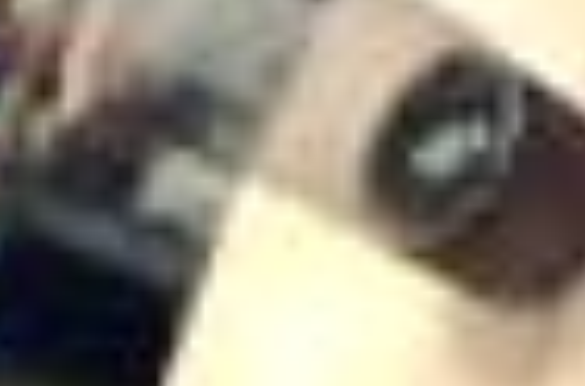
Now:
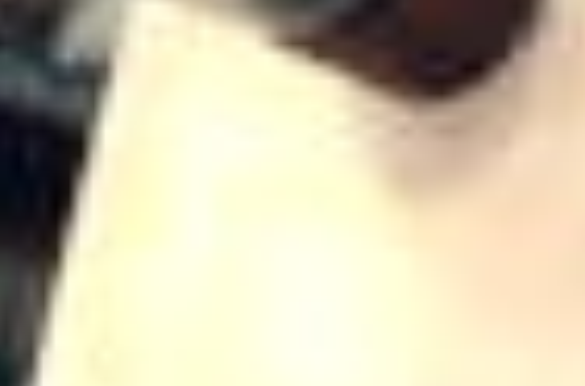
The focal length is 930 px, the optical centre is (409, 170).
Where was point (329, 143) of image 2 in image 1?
[423, 341]
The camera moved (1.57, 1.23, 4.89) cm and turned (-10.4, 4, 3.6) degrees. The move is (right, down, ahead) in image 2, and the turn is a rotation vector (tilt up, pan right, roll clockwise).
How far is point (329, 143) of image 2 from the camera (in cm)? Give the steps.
Same point in image 1: (423, 341)
Lens distortion: small
Without the rotation = (423, 341) rotated by (10.4, -4, -3.6) degrees = (363, 171)
Parallax in x = 363 − 329 = 34 px
Pixels from centre = 363 − 409 = -46 px
Depth = (focal length × move right − pixels from centre × move ahead) / parallax = (930 × 1.57 − (-46) × 4.89) / 34 = (1460.1 − (-224.94)) / 34 = 1685.04 / 34 = 49.6 cm
